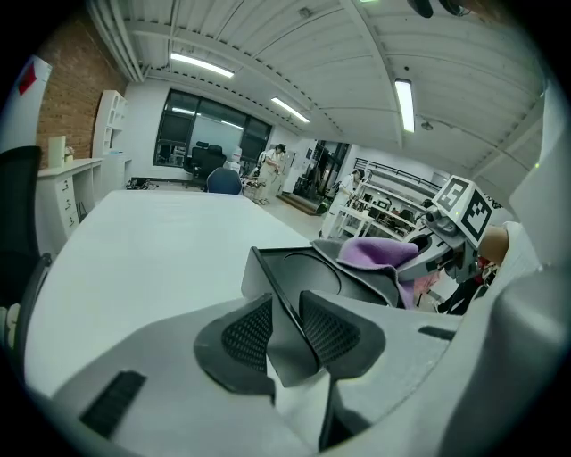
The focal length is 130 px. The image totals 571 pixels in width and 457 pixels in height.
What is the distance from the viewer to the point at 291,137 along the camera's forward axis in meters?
4.757

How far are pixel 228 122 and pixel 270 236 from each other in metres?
4.997

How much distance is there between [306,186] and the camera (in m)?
5.497

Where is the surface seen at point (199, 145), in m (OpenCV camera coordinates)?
(-2.528, -2.347, 3.141)

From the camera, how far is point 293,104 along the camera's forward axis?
2792 millimetres

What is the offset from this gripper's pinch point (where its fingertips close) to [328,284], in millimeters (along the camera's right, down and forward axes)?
(40, 14, 35)

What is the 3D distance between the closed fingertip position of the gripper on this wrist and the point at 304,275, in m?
0.037

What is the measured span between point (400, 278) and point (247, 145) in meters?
5.306

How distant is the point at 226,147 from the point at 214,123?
87.0 cm

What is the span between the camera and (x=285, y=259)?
154 millimetres

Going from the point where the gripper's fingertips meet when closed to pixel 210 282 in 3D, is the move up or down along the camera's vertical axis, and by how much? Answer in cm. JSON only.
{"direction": "down", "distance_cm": 4.0}

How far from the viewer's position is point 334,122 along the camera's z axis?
3.338 meters

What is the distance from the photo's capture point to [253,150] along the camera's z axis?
4.487 meters

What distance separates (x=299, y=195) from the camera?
18.317ft

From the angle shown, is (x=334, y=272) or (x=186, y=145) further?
(x=186, y=145)

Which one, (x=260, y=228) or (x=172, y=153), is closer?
(x=260, y=228)

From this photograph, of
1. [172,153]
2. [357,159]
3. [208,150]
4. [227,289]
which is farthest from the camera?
[357,159]

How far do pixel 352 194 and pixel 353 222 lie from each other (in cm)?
129.6

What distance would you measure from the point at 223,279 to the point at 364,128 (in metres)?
4.461

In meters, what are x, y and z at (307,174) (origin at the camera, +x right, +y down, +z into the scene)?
(0.847, -2.164, 5.388)

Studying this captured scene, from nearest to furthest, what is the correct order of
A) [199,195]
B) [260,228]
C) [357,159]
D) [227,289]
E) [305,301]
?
[305,301]
[227,289]
[260,228]
[199,195]
[357,159]

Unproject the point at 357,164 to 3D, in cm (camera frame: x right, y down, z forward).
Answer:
(293.7, -257.9, 498.6)

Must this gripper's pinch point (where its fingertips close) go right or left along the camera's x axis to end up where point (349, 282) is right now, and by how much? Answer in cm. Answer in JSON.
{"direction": "right", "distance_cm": 7.2}

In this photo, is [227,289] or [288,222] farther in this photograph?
[288,222]

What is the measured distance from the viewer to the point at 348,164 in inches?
194.16

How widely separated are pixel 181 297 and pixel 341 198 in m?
2.780

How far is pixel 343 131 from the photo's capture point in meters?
3.655
